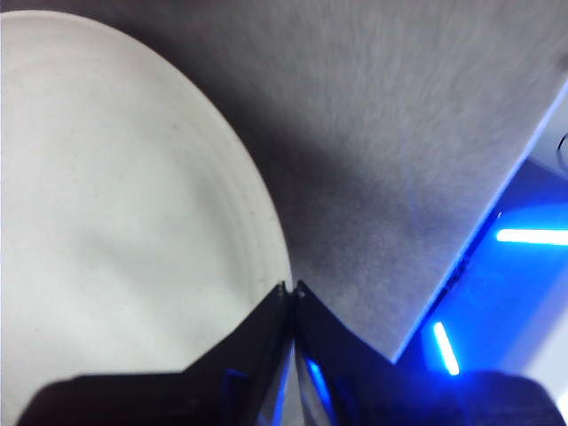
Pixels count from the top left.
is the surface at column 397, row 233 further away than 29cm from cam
no

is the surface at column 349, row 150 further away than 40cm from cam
no

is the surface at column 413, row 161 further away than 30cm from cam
no

